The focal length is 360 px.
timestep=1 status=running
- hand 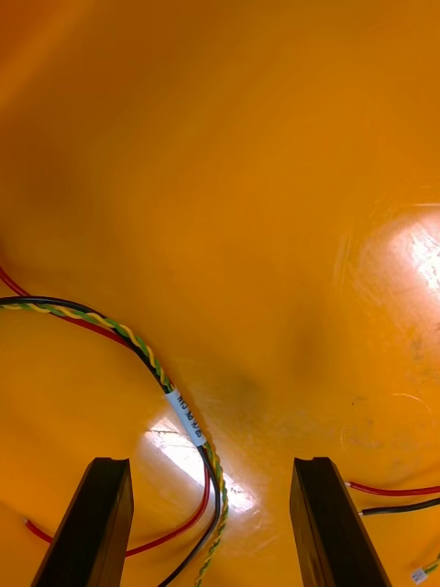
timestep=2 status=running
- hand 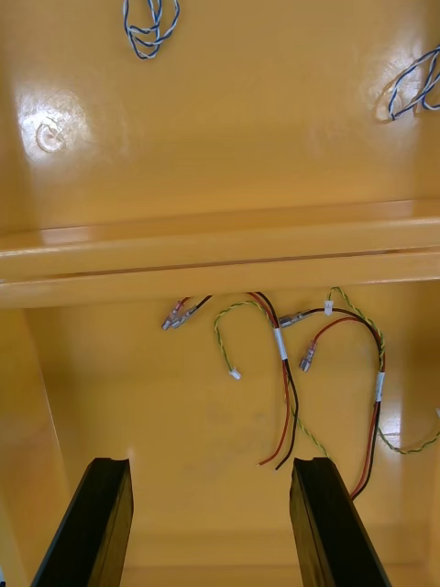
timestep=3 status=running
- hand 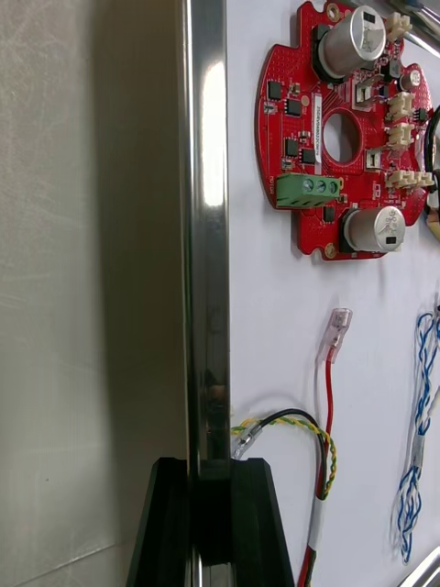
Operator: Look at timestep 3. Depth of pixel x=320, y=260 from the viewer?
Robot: 160 millimeters.
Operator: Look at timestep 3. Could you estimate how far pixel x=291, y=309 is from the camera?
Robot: 154 millimeters.
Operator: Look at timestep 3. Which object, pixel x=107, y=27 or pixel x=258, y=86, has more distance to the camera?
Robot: Pixel x=258, y=86.
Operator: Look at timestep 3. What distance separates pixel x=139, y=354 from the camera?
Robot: 120 millimeters.
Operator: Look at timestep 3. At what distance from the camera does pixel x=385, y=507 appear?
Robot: 214 millimeters.
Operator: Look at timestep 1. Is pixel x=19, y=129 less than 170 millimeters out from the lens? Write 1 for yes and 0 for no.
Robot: 1
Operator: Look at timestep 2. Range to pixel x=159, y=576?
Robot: 321 millimeters.
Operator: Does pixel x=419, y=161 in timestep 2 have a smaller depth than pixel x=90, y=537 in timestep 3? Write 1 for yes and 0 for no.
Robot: 0
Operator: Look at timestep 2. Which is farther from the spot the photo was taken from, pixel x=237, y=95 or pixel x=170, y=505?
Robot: Pixel x=170, y=505.
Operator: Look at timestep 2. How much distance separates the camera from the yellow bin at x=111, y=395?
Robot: 274 millimeters.
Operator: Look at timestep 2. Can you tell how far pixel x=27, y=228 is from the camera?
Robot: 241 millimeters.
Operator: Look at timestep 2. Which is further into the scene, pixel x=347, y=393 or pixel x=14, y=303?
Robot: Pixel x=347, y=393.
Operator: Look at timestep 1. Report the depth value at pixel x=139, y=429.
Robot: 124 millimeters.
